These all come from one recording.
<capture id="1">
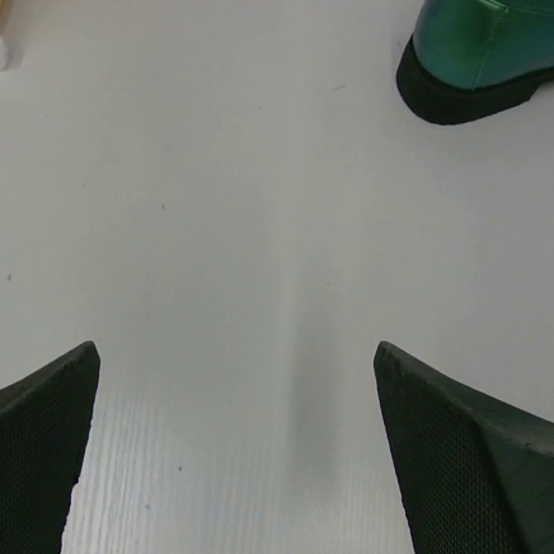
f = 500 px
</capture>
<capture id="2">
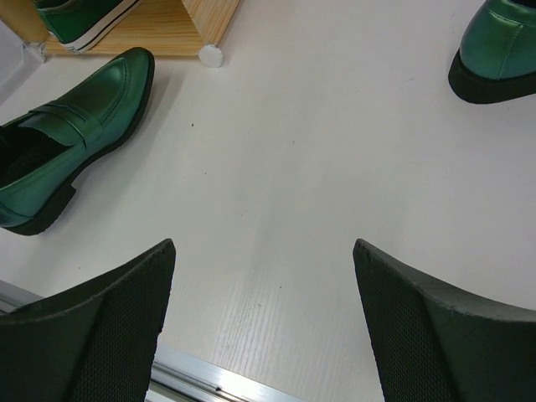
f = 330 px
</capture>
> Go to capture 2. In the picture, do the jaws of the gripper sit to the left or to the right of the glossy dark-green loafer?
right
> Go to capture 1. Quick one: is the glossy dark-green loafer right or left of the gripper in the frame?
right
